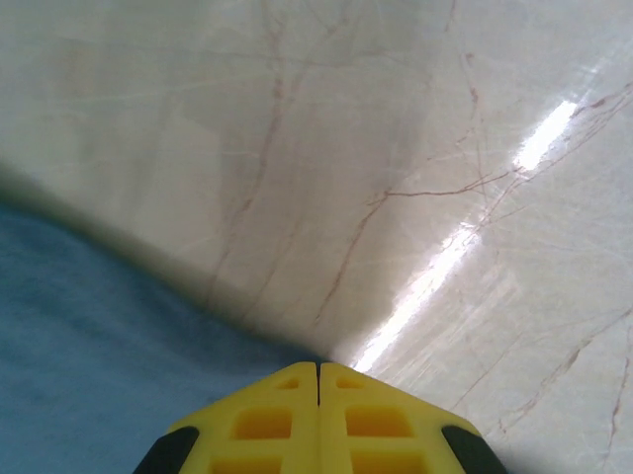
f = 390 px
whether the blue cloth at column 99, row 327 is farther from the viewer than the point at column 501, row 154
yes

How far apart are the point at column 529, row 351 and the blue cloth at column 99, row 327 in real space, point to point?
It's about 11.0cm.

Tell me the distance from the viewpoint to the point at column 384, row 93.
The camera is 7.1cm from the point at column 384, row 93.

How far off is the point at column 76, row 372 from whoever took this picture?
I'd estimate 10.6cm.

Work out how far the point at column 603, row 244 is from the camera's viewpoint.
8.4cm.

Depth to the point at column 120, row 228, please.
The camera is 8.6cm from the point at column 120, row 228.

